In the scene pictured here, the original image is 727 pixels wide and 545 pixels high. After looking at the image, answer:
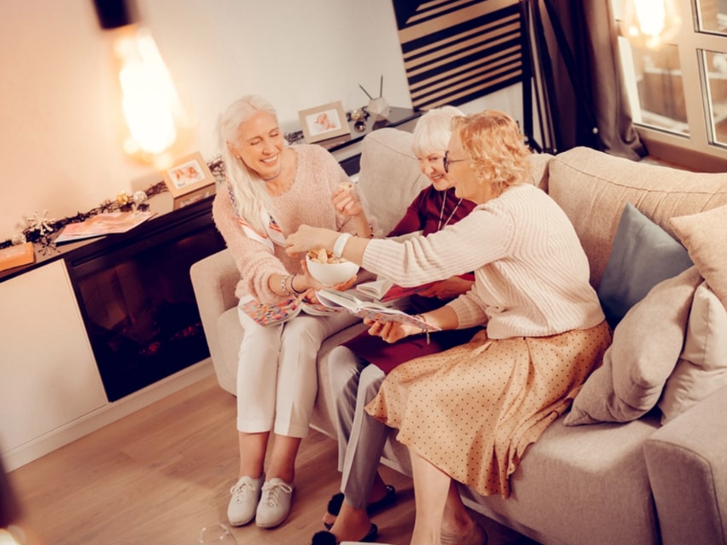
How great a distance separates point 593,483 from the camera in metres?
2.01

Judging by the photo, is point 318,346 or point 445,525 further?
point 318,346

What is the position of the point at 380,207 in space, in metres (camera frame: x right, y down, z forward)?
(0.06, -0.24, 3.35)

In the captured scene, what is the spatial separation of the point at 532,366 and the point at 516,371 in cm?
5

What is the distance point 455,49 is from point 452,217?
237 centimetres

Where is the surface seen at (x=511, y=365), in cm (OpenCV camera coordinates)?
(37, 23, 226)

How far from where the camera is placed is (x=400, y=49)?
184 inches

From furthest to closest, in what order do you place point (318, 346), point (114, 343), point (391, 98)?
point (391, 98) → point (114, 343) → point (318, 346)

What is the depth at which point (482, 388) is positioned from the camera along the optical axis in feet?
7.40

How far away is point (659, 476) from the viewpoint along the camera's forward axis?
1.83m

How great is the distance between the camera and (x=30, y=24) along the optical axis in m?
3.66

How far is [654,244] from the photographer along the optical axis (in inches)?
88.2

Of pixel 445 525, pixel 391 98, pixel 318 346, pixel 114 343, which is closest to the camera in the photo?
pixel 445 525

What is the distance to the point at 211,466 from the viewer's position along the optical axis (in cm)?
330

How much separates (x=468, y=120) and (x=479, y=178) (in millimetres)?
162

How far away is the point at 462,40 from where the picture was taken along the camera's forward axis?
486 cm

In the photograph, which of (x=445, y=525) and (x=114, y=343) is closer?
(x=445, y=525)

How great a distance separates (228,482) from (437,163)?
134cm

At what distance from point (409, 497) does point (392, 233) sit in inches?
32.9

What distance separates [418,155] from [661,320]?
3.28ft

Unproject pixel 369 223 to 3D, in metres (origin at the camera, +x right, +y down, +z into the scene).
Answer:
(0.02, -0.16, 3.03)

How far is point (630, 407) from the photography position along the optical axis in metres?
2.00

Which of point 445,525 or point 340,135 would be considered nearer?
point 445,525
